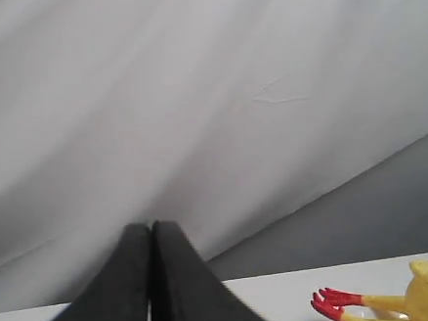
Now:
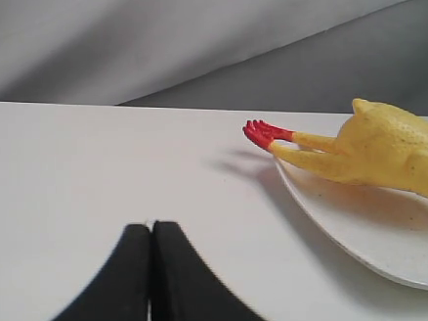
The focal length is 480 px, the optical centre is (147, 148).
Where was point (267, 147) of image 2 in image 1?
[339, 319]
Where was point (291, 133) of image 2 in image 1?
[360, 297]
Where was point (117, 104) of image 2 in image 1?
hidden
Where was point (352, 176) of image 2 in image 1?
out of view
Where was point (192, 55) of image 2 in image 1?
[245, 214]
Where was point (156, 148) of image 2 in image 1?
out of view
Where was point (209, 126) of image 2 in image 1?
[277, 295]
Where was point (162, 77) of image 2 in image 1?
[221, 240]
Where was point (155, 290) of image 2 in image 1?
on the gripper
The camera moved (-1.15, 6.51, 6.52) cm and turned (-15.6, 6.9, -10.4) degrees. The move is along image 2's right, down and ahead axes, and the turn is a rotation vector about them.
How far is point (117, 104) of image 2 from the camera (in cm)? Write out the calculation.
Same point in image 1: hidden, so can't triangulate
Depth by eye ≈ 93.9 cm
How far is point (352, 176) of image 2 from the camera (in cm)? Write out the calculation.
Same point in image 1: out of view, so can't triangulate
Depth by eye ≈ 46.7 cm
